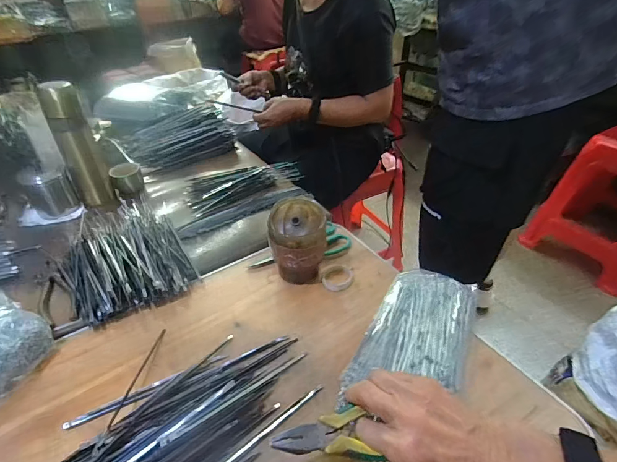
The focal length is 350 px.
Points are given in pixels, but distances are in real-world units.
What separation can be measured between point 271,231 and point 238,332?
15.0 cm

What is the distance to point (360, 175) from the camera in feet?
3.458

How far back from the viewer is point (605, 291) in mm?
1464

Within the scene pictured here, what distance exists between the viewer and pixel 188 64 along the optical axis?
2147 mm

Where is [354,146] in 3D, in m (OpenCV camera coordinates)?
(0.127, -0.235, 0.978)

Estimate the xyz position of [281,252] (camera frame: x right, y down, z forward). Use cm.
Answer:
(-3.9, 3.0, 50.2)

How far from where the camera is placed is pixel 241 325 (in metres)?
0.496

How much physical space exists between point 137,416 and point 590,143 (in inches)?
68.06

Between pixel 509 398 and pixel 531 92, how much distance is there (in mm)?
466

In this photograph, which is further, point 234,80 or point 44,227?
point 234,80

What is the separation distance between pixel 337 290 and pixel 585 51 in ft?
1.667

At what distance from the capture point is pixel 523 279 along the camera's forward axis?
139.7 centimetres

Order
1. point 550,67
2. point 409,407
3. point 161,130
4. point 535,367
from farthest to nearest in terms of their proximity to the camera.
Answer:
point 535,367 > point 161,130 > point 550,67 > point 409,407

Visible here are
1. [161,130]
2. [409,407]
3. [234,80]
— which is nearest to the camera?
[409,407]

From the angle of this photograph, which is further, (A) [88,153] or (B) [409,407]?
(A) [88,153]

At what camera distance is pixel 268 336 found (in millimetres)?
479

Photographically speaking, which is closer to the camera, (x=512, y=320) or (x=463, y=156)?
(x=463, y=156)

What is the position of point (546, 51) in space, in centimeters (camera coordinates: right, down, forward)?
(35.8, -27.2, 54.1)

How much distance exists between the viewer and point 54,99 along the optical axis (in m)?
0.595

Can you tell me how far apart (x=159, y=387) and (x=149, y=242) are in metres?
0.251

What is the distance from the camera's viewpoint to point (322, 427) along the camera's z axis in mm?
311

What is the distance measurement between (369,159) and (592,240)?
1.066 meters

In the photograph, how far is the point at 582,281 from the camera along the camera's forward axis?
1501mm
